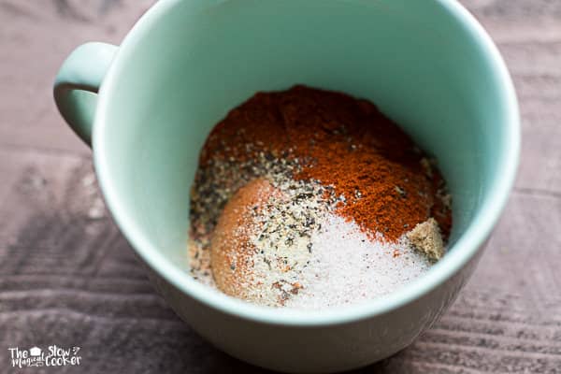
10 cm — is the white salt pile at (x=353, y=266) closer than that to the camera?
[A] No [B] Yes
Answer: A
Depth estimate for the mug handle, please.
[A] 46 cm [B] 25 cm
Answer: B
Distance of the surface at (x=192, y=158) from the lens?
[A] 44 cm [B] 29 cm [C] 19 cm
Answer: B
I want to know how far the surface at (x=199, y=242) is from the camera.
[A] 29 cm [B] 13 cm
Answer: A
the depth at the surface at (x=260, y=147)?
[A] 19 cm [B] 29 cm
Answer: B
